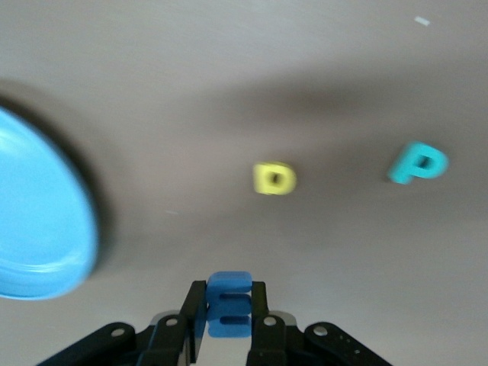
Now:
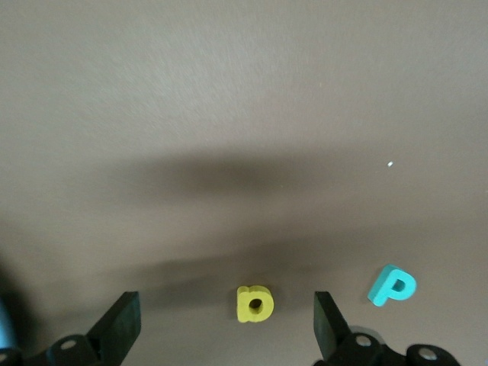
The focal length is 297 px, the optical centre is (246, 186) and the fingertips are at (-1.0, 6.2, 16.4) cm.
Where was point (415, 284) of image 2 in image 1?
[447, 160]
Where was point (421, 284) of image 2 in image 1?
[454, 162]
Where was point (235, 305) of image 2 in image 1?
[254, 176]
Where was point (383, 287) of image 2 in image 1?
[406, 165]
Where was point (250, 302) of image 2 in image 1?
[269, 175]
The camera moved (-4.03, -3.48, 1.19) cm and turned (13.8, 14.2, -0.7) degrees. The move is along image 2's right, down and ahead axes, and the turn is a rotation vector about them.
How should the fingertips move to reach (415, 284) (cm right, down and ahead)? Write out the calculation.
Same point in image 1: (447, 160)
Lens distortion: small
Without the rotation = (447, 160) rotated by (-13.8, -14.2, 0.7) degrees = (354, 233)
Parallax in x = 354 - 415 = -61 px
Pixels from centre = 354 - 246 = 108 px
Depth = (focal length * move right - pixels from centre * move ahead) / parallax = (297 * (-4.03) - 108 * 1.19) / (-61) = (-1196.91 - 128.52) / (-61) = -1325.43 / (-61) = 21.7 cm
Right of the camera: about 12.5 cm
Down from the camera: about 7.3 cm
Offset = (right, down, depth) - fingertips = (12.5, 7.3, 21.7) - (-1.0, 6.2, 16.4) = (13.5, 1.1, 5.3) cm
Between the fingers? no
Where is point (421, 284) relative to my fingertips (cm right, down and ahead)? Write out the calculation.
Same point in image 1: (454, 162)
Lens distortion: small
Without the rotation = (454, 162) rotated by (-13.8, -14.2, 0.7) degrees = (360, 235)
Parallax in x = 360 - 421 = -61 px
Pixels from centre = 360 - 246 = 114 px
Depth = (focal length * move right - pixels from centre * move ahead) / parallax = (297 * (-4.03) - 114 * 1.19) / (-61) = (-1196.91 - 135.66) / (-61) = -1332.57 / (-61) = 21.8 cm
Right of the camera = (x - centre x) * depth / focal length = (421 - 246) * 21.8 / 297 = 12.8 cm
Down from the camera = (y - centre y) * depth / focal length = (284 - 186) * 21.8 / 297 = 7.2 cm
Offset = (right, down, depth) - fingertips = (12.8, 7.2, 21.8) - (-1.0, 6.2, 16.4) = (13.8, 1.0, 5.4) cm
Between the fingers? no
